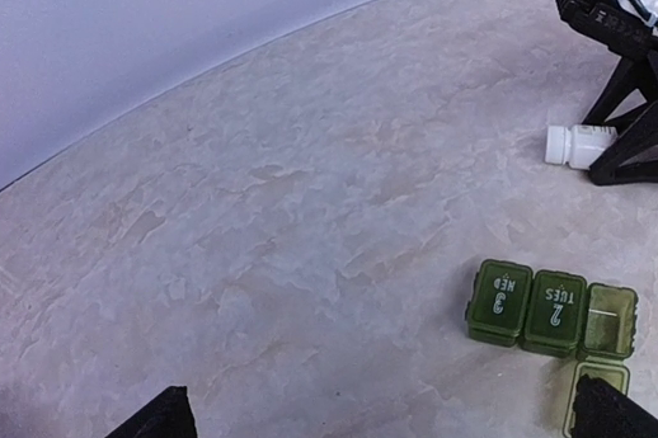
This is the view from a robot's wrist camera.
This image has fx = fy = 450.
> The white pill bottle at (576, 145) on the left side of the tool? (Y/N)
N
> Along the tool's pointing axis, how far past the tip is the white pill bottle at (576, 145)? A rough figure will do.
20 cm
